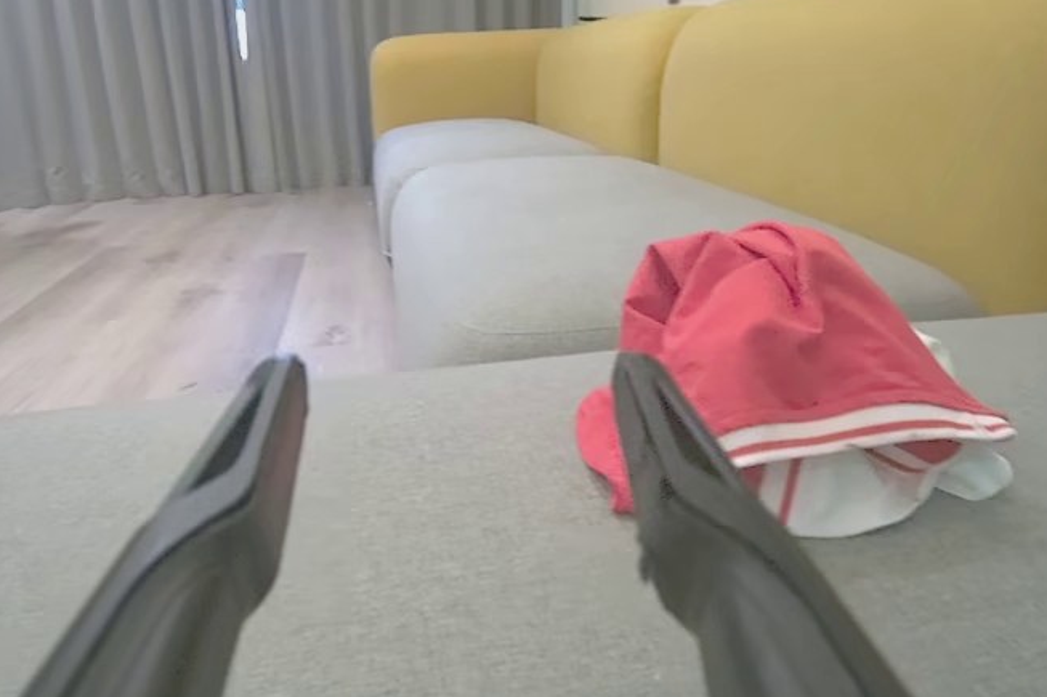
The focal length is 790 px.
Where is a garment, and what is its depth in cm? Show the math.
Location: (842, 415)
Edges: (675, 238), (921, 500)
Apparent span = √((921 - 675)² + (500 - 238)²) = 359 px
True span ≈ 15.3 cm
Depth = focal length × true span / apparent span = 790 × 15.3 / 359 = 33.7 cm
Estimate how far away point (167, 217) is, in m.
3.257
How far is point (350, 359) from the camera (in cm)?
162.9
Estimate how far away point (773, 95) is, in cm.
126.4
